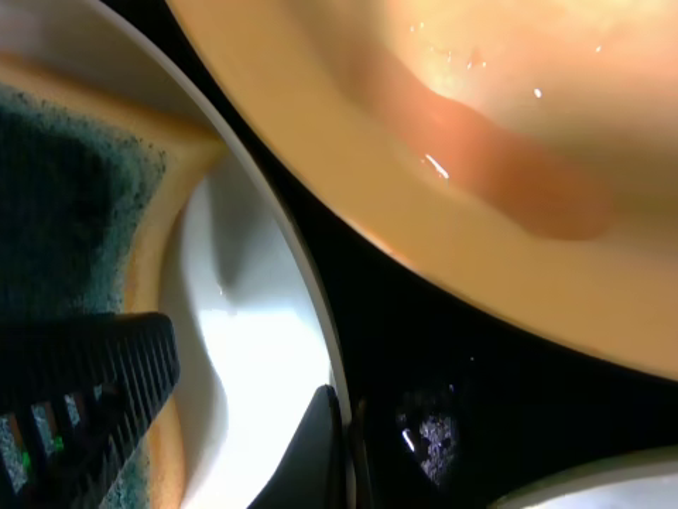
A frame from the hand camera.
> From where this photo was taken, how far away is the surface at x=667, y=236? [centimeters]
Roughly 7.4 cm.
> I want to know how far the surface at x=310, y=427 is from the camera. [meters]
0.074 m, roughly.
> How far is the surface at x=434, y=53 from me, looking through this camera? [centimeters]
About 7.8 cm.
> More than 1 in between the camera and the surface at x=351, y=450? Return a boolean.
True
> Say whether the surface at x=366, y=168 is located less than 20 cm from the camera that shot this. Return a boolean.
True
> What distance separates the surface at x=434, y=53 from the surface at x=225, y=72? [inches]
Estimated: 1.4 in.
